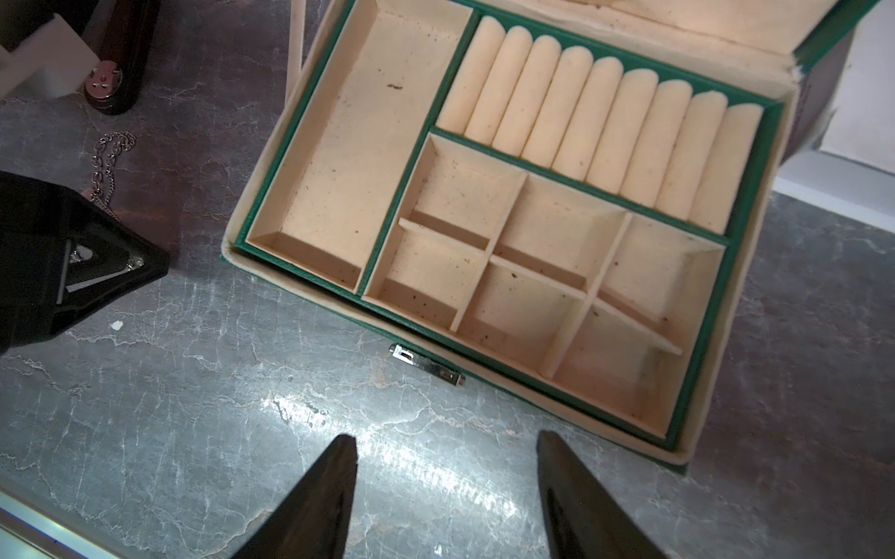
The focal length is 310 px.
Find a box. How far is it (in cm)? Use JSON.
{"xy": [561, 292], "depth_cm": 15.4}
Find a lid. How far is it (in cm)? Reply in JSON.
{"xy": [800, 28], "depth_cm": 14.1}
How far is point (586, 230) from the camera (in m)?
0.16
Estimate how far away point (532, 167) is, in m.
0.15
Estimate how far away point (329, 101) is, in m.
0.17
